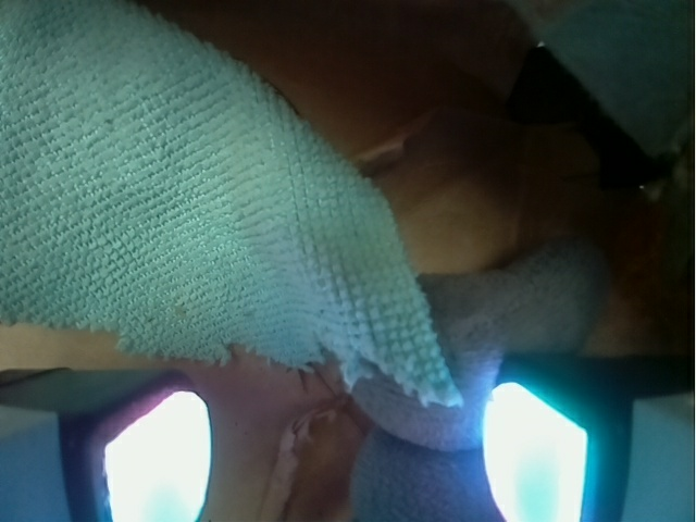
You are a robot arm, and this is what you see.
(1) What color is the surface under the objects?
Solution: Brown or tan
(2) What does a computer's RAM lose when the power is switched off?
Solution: The data stored in it
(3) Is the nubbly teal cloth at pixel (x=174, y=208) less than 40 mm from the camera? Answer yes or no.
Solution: no
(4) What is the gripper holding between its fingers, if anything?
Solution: Nothing
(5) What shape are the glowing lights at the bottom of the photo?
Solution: Rounded on one side
